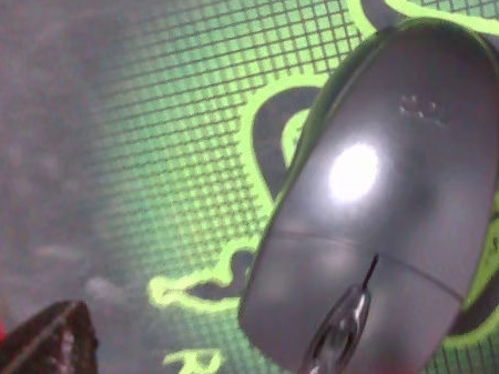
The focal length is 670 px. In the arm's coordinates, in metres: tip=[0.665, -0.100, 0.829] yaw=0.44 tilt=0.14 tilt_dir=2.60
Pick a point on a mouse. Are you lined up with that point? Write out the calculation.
Mouse: pixel (372, 245)
Spot straight below the gripper: (357, 239)
Error right in the picture ~ 0.004 m
Error up in the picture ~ -0.002 m
Picture right, in the arm's axes = (cos(yaw), sin(yaw)) = (cos(0.44), sin(0.44)) = (0.905, 0.426)
Picture up, in the arm's axes = (-sin(yaw), cos(yaw)) = (-0.426, 0.905)
Move = error right * picture right + error up * picture up = 0.004 * (0.905, 0.426) + (-0.002) * (-0.426, 0.905) = (0.004, 0.000) m
Goal = tip + move = (0.665, -0.100) + (0.004, 0.000) = (0.669, -0.100) m
Length of the move = sqrt(0.004**2 + 0.000**2) = 0.004 m
Lined up (within 0.02 m)? 0.004 < 0.02, so yes
